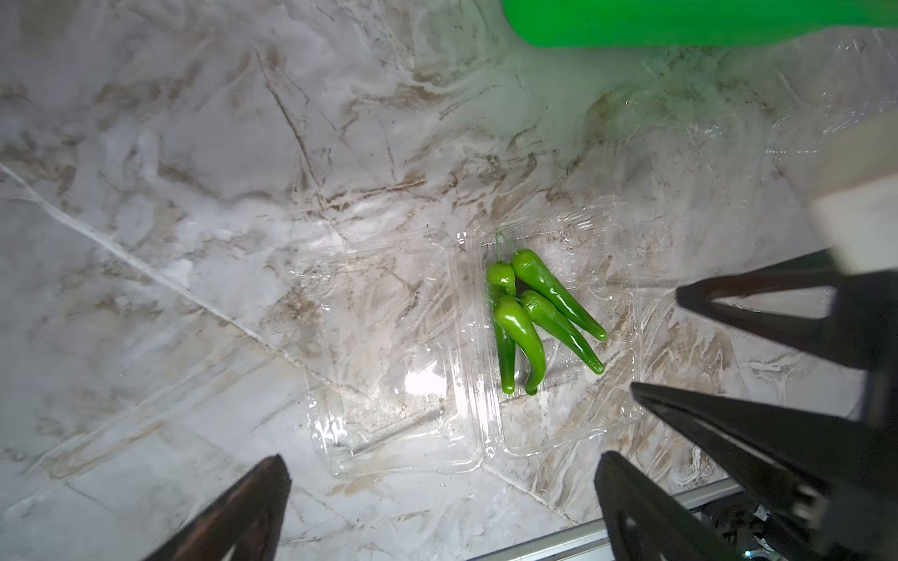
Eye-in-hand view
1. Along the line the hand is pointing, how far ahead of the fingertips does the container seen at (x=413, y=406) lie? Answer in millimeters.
Ignoring sideways offset, the container seen at (x=413, y=406) is ahead of the fingertips along the gripper's pointing direction by 135 millimeters.
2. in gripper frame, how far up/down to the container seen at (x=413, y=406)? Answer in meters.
In the gripper's own frame, the vertical correction needed to align with the container seen at (x=413, y=406) is 0.115 meters down.
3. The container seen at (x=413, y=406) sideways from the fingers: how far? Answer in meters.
Seen from the wrist camera, the container seen at (x=413, y=406) is offset from the fingertips by 0.026 meters to the left.
